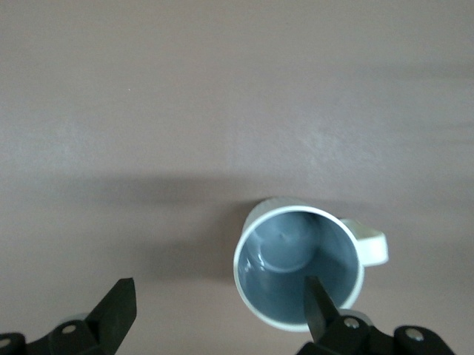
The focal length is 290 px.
fingertips → the cup at pixel (300, 265) = 5.2 inches
